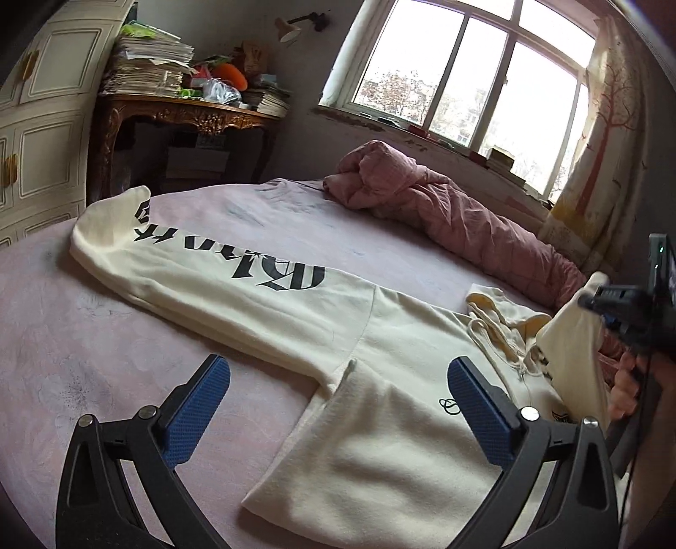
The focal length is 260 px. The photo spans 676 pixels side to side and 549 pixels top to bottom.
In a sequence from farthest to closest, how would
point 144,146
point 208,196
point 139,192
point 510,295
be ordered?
point 144,146
point 510,295
point 208,196
point 139,192

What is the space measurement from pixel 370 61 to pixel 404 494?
1665 millimetres

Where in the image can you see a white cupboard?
(42,106)

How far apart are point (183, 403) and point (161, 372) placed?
0.14m

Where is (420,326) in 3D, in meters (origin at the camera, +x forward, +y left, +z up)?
(0.368, -0.125, -0.066)

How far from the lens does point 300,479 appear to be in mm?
117

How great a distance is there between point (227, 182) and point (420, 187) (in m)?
1.06

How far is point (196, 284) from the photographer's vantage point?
0.26m

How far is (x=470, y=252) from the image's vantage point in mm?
761

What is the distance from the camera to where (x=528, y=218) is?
0.91 meters

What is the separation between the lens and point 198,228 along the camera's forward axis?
0.38 meters

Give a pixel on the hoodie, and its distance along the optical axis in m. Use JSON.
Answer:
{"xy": [380, 338], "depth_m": 0.306}

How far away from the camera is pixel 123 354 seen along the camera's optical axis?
158 millimetres

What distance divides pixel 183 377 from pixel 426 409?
202 mm

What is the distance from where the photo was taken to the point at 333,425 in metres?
0.14

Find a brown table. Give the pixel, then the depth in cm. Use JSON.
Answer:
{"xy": [186, 112], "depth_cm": 66.4}

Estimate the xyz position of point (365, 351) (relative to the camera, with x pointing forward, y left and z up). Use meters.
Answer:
(0.277, -0.032, -0.077)

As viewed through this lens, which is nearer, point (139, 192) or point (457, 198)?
point (139, 192)

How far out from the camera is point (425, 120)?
42.48 inches

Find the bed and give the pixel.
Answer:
(85,359)

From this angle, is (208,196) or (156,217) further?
(208,196)
